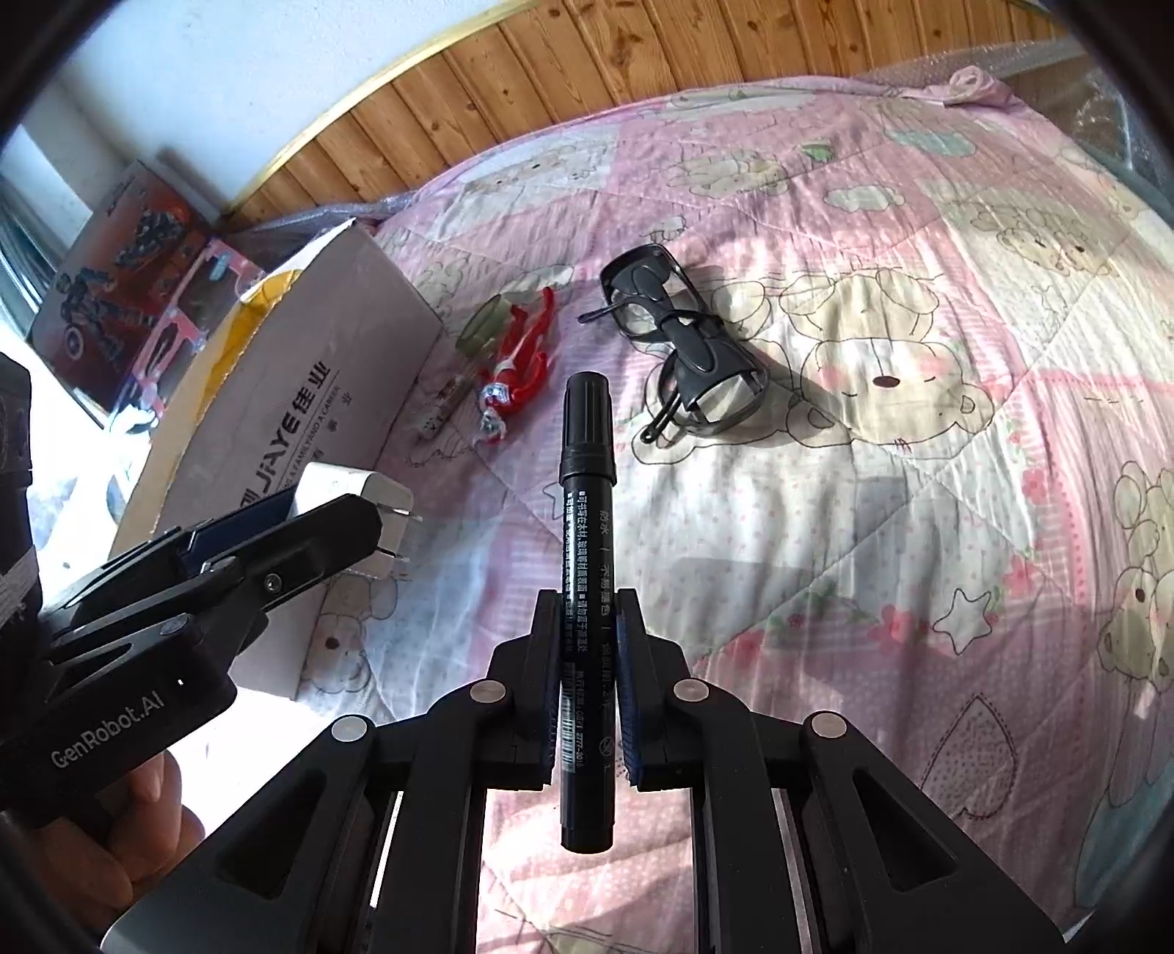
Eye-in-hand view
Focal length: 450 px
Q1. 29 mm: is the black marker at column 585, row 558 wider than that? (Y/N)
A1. N

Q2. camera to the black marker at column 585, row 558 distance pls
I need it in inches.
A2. 4 in.

